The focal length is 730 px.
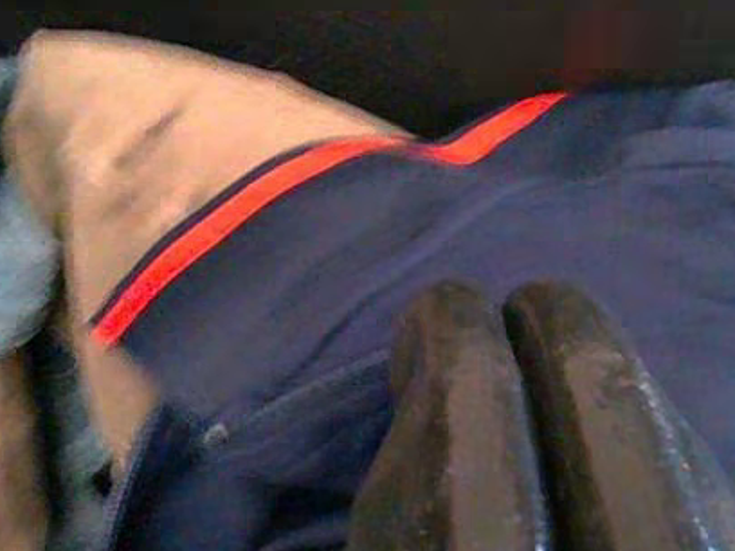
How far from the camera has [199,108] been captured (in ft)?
0.564

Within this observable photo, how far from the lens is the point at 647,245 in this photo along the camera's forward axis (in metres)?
0.141

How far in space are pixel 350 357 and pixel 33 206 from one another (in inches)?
3.64

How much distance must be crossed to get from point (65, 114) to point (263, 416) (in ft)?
0.303

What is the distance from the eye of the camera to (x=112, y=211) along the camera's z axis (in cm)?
15.8

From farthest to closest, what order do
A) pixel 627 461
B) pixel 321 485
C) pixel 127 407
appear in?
pixel 127 407
pixel 321 485
pixel 627 461

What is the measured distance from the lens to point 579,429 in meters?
0.063

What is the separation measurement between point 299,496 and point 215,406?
0.021m

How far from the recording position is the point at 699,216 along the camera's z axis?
0.143 meters

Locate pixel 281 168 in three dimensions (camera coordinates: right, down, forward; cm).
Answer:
(-1.7, -2.2, 15.0)

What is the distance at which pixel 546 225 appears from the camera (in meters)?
0.143

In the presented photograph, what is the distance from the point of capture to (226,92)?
177mm

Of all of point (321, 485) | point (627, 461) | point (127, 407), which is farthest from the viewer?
point (127, 407)

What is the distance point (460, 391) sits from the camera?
0.065m

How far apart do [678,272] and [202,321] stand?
3.58 inches

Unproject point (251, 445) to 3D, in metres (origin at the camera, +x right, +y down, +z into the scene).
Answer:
(-0.020, 0.029, 0.123)

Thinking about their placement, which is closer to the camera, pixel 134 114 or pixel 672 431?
pixel 672 431

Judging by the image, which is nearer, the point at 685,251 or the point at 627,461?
the point at 627,461

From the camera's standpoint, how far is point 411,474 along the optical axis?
2.36 inches

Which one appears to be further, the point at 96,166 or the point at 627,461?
the point at 96,166

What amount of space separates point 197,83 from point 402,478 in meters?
0.140

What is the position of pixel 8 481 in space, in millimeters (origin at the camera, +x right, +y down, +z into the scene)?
(-79, 45, 160)

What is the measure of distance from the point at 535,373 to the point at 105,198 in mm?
116
